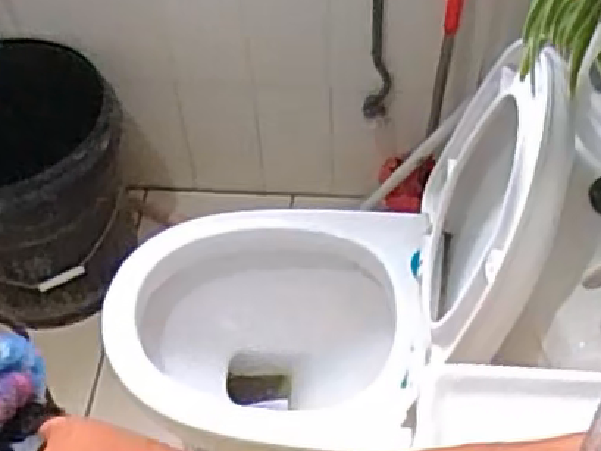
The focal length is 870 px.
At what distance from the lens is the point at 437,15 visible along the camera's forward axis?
1417 millimetres

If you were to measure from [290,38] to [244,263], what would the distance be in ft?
1.384

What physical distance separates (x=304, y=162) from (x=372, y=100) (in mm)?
235

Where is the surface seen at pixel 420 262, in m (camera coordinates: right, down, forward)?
(0.164, 0.049, 1.195)

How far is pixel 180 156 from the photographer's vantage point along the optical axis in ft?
5.965

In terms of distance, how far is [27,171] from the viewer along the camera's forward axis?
1.416 metres

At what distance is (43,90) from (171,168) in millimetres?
334

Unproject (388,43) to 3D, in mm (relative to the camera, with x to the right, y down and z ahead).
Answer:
(152, -314, 1488)

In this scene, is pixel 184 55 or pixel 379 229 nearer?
pixel 379 229

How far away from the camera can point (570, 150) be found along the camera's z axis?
85.0 centimetres

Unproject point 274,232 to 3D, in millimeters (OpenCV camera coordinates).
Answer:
(-39, 10, 1287)

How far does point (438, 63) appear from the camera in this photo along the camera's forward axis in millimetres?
1488

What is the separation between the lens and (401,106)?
1.567 m

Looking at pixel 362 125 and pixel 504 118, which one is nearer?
pixel 504 118

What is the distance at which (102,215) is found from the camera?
4.728 feet

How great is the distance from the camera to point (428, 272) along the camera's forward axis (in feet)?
3.891

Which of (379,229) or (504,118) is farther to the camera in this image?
(379,229)

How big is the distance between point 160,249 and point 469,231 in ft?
1.470

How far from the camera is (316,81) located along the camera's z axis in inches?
62.10

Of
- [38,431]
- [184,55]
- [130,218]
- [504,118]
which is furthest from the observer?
[130,218]

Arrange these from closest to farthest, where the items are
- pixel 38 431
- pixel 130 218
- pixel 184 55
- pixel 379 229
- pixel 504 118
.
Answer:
1. pixel 38 431
2. pixel 504 118
3. pixel 379 229
4. pixel 184 55
5. pixel 130 218

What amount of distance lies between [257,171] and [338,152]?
0.636 feet

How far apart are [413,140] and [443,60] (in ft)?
0.608
